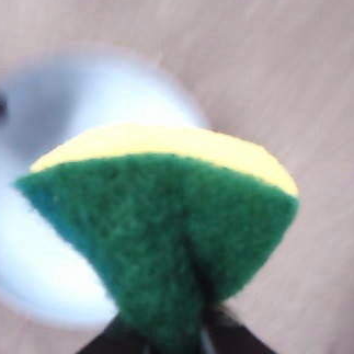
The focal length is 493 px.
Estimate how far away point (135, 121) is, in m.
0.50
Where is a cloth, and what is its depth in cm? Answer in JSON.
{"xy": [166, 230], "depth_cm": 10.0}
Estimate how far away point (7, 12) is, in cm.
60.2
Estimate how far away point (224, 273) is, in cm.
10.9
